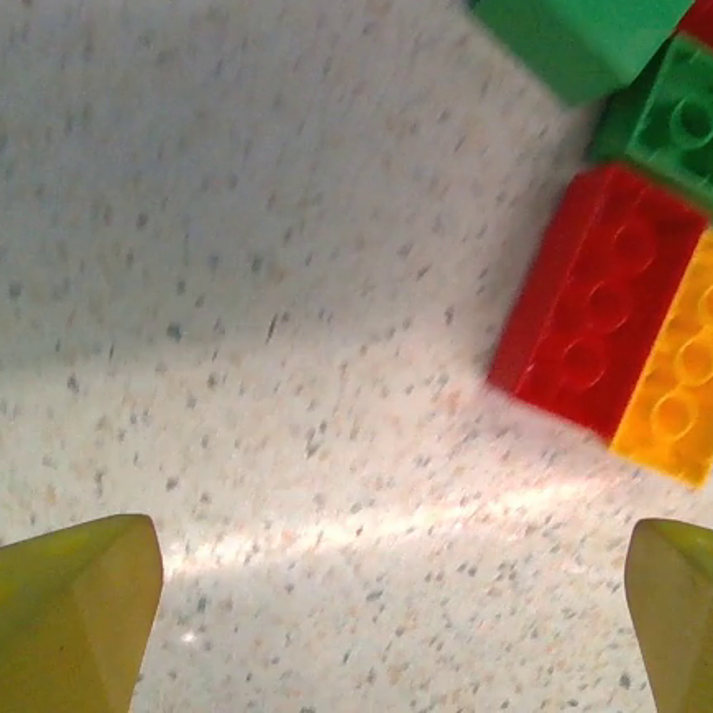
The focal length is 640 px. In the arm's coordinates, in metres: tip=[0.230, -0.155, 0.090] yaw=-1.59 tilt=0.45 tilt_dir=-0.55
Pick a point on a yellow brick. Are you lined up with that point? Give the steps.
Yellow brick: pixel (699, 355)
Spot straight below the gripper: (321, 420)
Error right in the image ≈ 0.100 m
Error up in the image ≈ 0.017 m
Image right, in the arm's axes = (cos(yaw), sin(yaw)) = (cos(-1.59), sin(-1.59)) = (-0.019, -1.000)
Image up, in the arm's axes = (-sin(yaw), cos(yaw)) = (1.000, -0.019)
Move = error right × image right + error up × image up = 0.100 × (-0.019, -1.000) + 0.017 × (1.000, -0.019) = (0.015, -0.100) m
Target = tip + move = (0.230, -0.155) + (0.015, -0.100) = (0.245, -0.255) m
Length of the move = √(0.015² + (-0.100)²) = 0.101 m
Lined up (within 0.02 m)? 0.101 ≥ 0.02, so no
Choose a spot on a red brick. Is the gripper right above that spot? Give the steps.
Red brick: pixel (597, 299)
Spot straight below the gripper: (321, 420)
Error right in the image ≈ 0.067 m
Error up in the image ≈ 0.032 m
Image right, in the arm's axes = (cos(yaw), sin(yaw)) = (cos(-1.59), sin(-1.59)) = (-0.019, -1.000)
Image up, in the arm's axes = (-sin(yaw), cos(yaw)) = (1.000, -0.019)
Move = error right × image right + error up × image up = 0.067 × (-0.019, -1.000) + 0.032 × (1.000, -0.019) = (0.031, -0.068) m
Target = tip + move = (0.230, -0.155) + (0.031, -0.068) = (0.261, -0.223) m
Length of the move = √(0.031² + (-0.068)²) = 0.075 m
Lined up (within 0.02 m)? 0.075 ≥ 0.02, so no
